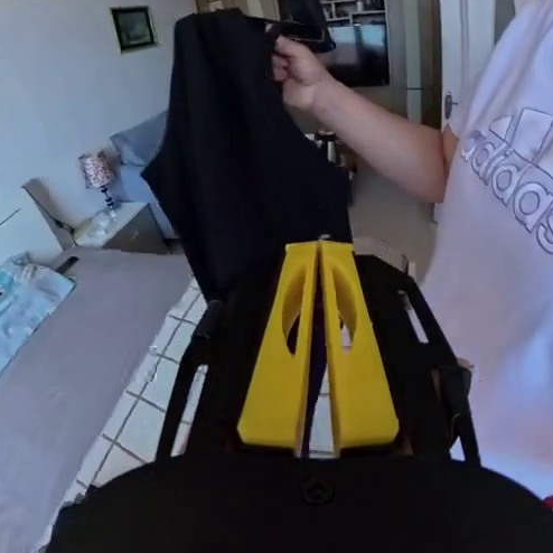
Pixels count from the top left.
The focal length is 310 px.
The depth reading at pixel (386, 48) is 2.94 m.
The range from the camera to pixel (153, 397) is 1.00 m.
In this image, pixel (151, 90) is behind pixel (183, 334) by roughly 1.54 m.
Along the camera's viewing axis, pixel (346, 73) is 3.29 m out.
